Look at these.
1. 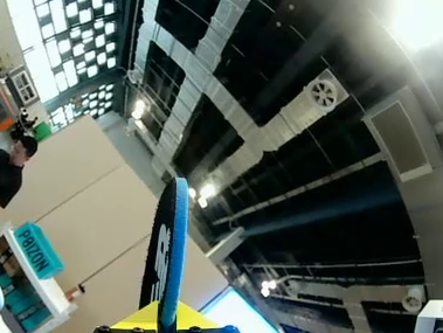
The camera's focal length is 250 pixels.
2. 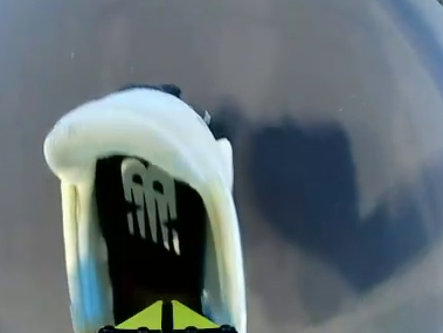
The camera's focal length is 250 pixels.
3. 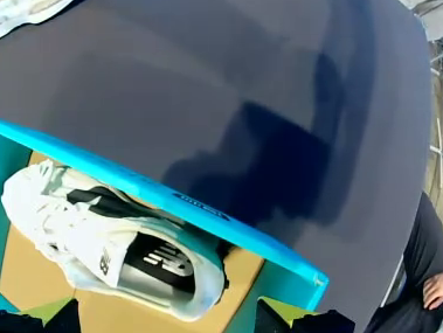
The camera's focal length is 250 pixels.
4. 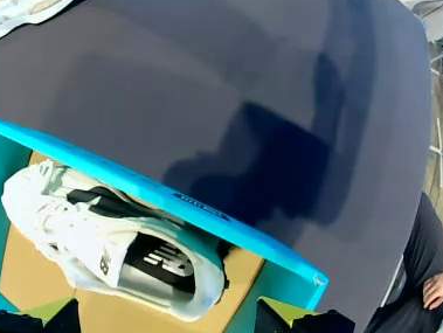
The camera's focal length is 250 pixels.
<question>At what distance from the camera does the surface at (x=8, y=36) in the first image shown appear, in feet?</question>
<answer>approx. 12.6 feet</answer>
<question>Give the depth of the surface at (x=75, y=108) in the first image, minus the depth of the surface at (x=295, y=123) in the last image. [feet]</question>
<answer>21.0 feet</answer>
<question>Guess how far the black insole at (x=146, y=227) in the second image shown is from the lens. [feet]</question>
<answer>approx. 0.4 feet</answer>
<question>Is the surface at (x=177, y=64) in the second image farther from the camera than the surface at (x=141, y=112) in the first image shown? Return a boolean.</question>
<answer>false</answer>
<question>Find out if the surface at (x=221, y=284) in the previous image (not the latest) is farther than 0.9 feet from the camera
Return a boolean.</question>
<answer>false</answer>
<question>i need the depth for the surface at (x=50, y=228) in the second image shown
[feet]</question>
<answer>approx. 0.5 feet</answer>
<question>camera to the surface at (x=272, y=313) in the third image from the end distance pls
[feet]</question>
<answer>approx. 0.6 feet</answer>
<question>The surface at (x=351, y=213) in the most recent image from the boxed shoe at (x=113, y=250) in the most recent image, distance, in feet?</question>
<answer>approx. 1.0 feet</answer>
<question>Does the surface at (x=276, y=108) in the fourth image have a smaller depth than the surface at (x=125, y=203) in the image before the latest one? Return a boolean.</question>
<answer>false</answer>
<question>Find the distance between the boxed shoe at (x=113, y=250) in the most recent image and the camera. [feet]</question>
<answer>approx. 0.6 feet</answer>
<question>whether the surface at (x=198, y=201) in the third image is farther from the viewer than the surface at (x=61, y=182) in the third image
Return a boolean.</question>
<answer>true</answer>
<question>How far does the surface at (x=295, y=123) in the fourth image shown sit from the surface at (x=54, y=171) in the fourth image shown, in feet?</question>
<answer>approx. 1.0 feet</answer>
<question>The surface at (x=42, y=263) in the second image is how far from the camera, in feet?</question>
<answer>approx. 0.5 feet</answer>
